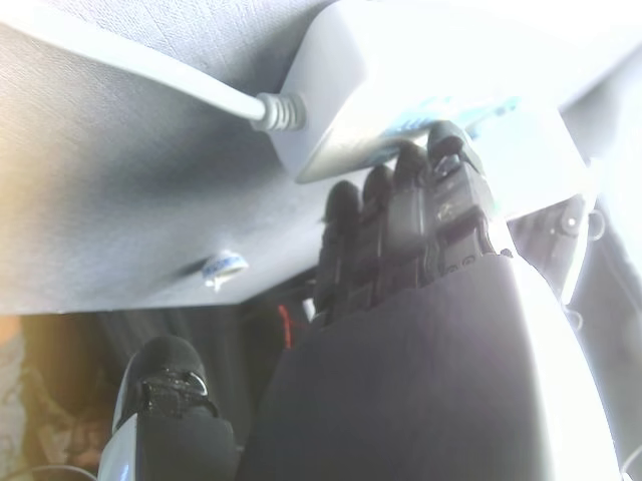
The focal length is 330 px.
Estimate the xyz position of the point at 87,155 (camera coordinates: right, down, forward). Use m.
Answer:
(-0.096, -0.038, 0.123)

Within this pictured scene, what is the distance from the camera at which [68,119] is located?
0.105 meters

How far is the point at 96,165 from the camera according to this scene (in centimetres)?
13.0

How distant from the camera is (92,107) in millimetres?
106

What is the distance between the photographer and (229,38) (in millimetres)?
110

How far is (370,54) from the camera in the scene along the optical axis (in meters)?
0.106

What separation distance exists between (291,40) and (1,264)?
170 millimetres

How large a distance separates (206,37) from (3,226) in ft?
0.380

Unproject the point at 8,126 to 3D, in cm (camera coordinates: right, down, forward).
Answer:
(-10.0, -3.9, 9.6)

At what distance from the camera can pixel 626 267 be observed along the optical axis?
1.542 feet

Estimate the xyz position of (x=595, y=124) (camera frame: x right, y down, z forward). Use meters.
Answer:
(0.364, -0.190, 0.472)

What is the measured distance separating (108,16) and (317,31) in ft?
0.205

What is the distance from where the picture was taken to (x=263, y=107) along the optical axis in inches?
4.71

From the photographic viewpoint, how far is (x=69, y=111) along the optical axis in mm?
103

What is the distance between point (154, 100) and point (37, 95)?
0.033 metres

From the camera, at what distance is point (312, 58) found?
119mm
